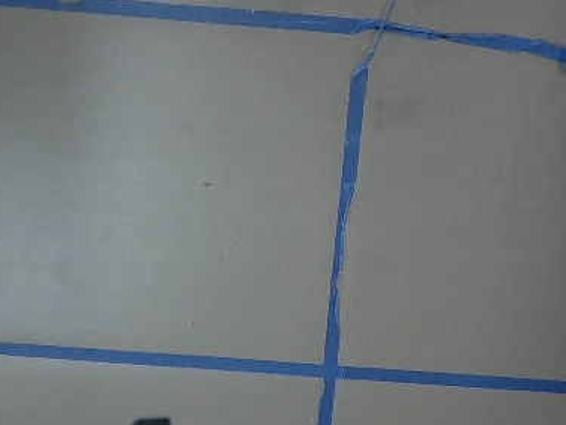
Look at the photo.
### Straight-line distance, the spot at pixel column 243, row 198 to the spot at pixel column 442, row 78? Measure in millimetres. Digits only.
151

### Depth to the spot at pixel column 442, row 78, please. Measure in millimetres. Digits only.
432

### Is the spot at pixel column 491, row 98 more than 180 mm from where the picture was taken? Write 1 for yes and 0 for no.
1

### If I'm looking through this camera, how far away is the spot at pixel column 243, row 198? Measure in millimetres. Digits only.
465

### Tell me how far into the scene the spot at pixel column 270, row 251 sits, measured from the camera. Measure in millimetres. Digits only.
475

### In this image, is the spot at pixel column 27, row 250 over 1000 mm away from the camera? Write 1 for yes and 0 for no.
0

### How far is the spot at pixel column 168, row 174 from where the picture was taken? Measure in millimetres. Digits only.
463

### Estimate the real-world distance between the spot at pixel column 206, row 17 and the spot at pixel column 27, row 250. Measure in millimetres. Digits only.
200

